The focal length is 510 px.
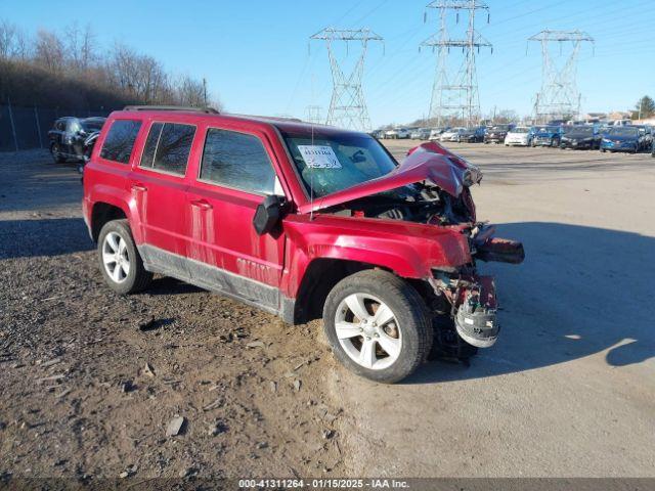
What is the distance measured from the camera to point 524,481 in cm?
264

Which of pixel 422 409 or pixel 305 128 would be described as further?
pixel 305 128

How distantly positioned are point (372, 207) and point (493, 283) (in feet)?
3.79

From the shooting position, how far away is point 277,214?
3760 mm

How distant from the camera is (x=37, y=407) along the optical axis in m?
3.14

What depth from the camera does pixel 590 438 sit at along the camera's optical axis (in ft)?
9.92

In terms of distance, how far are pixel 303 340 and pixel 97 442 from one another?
183 cm

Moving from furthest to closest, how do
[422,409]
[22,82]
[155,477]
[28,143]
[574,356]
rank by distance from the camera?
1. [22,82]
2. [28,143]
3. [574,356]
4. [422,409]
5. [155,477]

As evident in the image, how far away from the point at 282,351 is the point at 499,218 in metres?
6.77

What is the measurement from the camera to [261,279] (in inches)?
158

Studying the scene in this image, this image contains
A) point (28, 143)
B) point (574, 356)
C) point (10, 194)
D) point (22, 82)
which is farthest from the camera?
point (22, 82)

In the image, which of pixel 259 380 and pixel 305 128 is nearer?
pixel 259 380

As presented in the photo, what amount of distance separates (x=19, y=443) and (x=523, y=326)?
13.0 feet

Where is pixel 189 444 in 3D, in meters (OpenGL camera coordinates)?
(-0.77, -1.12, -2.86)

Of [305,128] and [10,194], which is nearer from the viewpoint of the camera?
[305,128]

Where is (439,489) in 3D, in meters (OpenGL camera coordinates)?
(0.57, -1.23, -2.57)

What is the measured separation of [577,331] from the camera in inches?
180

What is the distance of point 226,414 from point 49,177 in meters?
14.8

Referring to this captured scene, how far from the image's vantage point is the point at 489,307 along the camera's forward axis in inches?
133

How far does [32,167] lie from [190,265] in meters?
17.6

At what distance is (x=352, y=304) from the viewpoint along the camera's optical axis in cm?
360

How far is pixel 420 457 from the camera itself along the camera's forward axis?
2.81m

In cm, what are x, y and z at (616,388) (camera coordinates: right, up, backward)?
(205, -101, -361)
